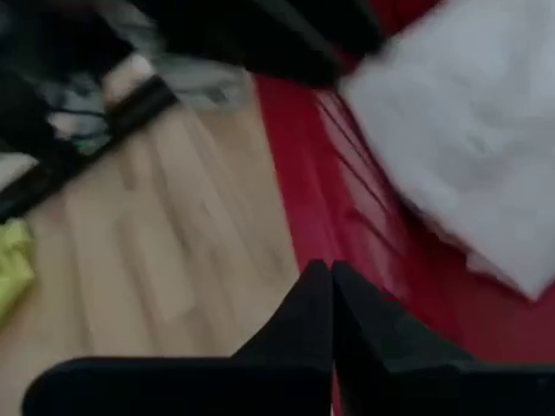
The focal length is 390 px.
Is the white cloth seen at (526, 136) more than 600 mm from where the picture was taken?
no

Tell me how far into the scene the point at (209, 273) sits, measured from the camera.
approximately 421 mm

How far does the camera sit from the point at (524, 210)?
approximately 255 mm

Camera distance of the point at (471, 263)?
approximately 283 mm

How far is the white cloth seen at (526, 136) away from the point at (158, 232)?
approximately 390 mm

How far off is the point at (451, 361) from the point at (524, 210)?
approximately 242 mm

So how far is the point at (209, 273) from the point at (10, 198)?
approximately 401 mm

